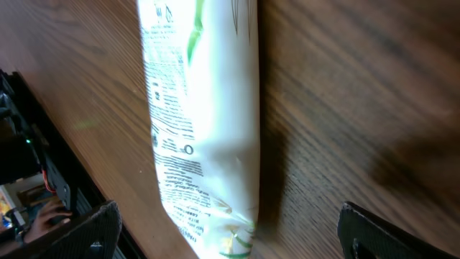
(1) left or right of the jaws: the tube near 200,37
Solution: left
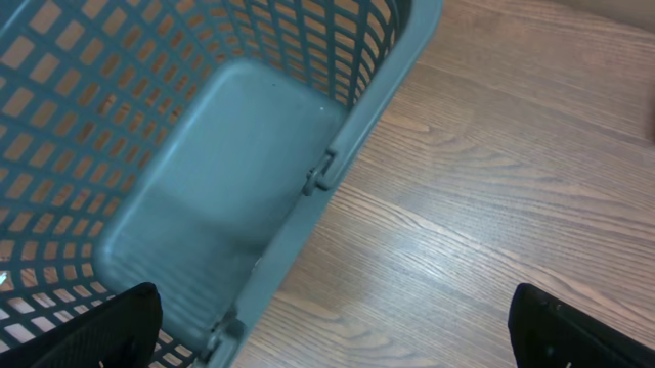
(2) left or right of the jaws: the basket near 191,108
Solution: left
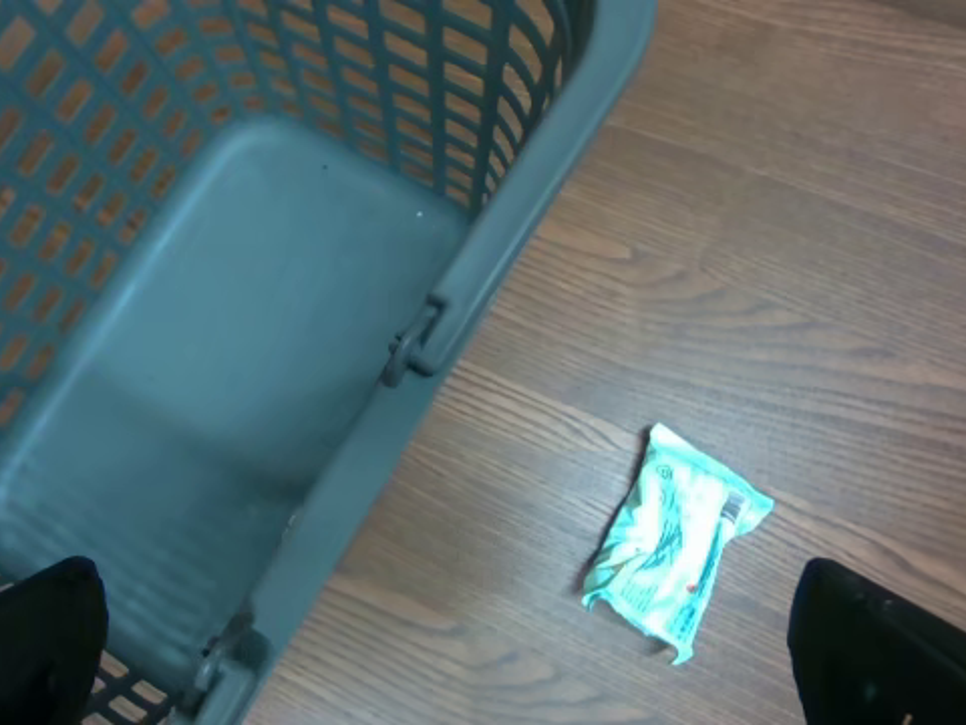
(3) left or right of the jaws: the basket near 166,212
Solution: left
